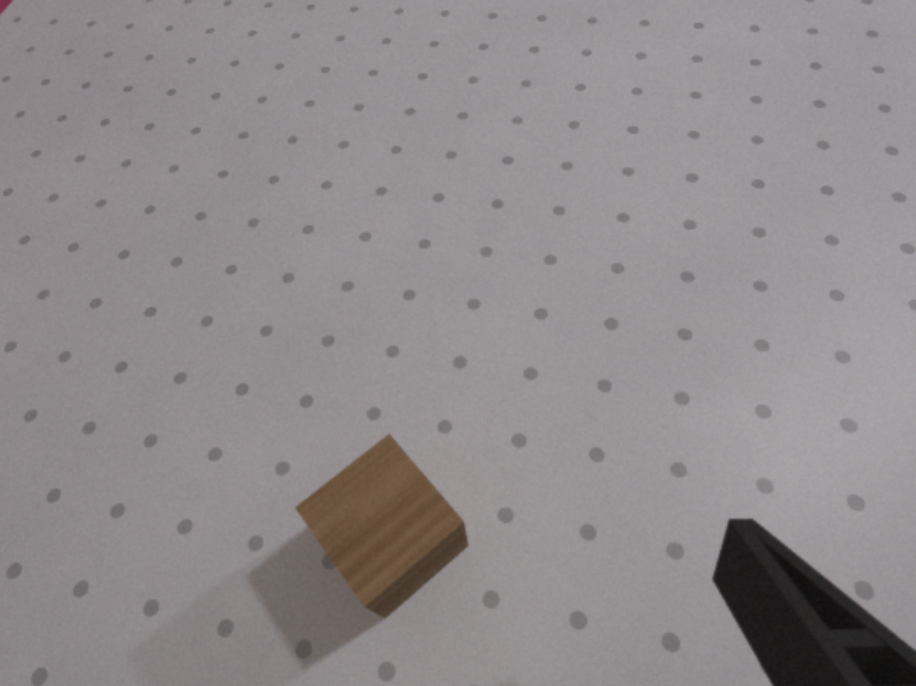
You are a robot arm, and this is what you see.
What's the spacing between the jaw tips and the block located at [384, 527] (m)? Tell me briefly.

I'd put it at 0.028 m.

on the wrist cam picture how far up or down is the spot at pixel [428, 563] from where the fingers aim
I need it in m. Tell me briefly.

0.024 m down.

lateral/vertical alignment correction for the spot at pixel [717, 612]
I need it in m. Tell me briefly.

Slide 0.069 m to the right and 0.037 m down.

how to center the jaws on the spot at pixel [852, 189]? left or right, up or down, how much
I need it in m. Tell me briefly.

I'd say 0.132 m to the right and 0.032 m up.

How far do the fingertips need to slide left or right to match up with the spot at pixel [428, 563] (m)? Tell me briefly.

Approximately 0.011 m to the right.

